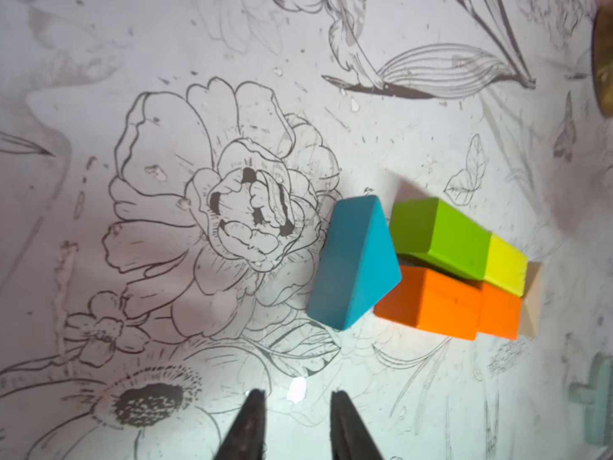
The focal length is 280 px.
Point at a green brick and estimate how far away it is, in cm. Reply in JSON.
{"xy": [435, 235], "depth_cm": 15.0}
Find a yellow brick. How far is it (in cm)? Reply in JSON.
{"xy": [507, 263], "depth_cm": 19.5}
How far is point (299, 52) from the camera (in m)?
0.137
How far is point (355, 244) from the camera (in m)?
0.130
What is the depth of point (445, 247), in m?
0.155
